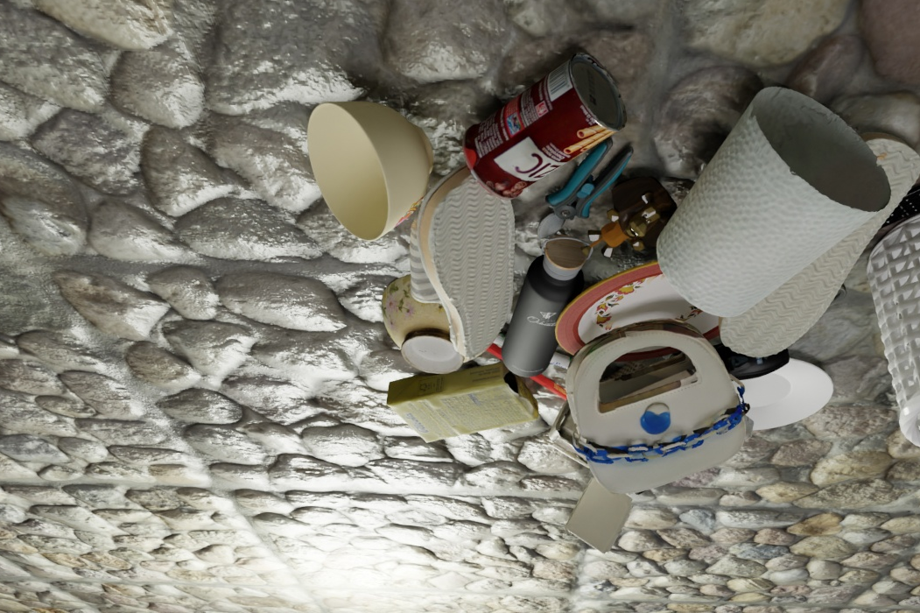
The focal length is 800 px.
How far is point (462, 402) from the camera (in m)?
1.069
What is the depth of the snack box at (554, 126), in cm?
65.8
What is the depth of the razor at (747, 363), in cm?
96.2
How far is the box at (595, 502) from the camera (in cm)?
101.8
